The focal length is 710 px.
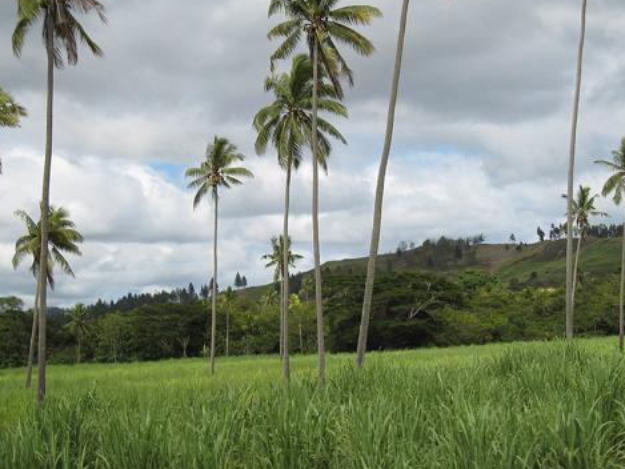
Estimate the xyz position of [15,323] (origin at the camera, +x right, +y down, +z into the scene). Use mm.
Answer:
(-30299, 9040, 72041)

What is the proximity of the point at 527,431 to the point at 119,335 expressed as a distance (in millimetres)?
70370

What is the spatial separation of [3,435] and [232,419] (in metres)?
3.28

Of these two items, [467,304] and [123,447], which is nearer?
[123,447]

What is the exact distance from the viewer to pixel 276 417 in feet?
28.0

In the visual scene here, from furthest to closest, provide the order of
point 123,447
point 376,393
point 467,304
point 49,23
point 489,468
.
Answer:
1. point 467,304
2. point 49,23
3. point 376,393
4. point 123,447
5. point 489,468

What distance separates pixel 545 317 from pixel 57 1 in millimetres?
59978

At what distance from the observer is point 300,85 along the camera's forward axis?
3156 cm

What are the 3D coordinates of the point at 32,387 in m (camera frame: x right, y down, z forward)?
(-12.41, 6.77, 31.31)

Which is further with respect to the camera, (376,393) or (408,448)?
(376,393)

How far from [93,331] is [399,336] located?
1313 inches

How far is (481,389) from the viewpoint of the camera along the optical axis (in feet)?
33.7

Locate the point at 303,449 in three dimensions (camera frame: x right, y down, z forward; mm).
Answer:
(-103, 2367, 7775)

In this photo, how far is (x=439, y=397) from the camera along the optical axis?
9866 millimetres

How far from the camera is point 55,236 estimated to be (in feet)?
121

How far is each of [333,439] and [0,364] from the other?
69226 mm

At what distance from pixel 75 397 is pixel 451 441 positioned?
6.93 metres

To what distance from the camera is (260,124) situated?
1281 inches

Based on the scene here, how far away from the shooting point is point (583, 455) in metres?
6.82

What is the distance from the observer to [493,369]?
14.6 metres

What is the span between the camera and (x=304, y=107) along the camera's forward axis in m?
31.9

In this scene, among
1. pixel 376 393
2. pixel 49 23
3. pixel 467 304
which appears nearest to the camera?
pixel 376 393
